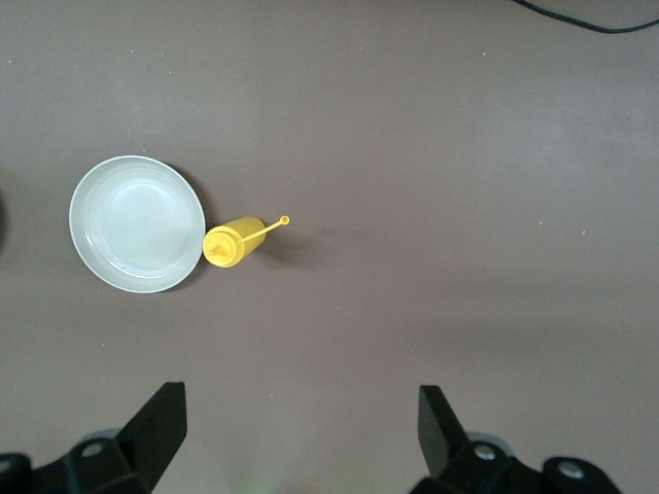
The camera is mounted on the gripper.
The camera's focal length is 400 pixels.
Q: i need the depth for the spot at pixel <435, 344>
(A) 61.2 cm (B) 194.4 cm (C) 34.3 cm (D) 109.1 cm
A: A
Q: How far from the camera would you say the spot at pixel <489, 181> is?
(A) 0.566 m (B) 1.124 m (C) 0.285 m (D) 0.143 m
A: A
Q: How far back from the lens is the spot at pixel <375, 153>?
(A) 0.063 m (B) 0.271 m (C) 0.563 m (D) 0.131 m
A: C
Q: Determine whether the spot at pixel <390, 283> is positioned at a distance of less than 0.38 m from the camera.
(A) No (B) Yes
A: A
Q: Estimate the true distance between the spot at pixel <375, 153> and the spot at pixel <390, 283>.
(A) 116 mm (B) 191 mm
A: B
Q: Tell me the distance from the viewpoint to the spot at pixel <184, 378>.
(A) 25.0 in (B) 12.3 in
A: A
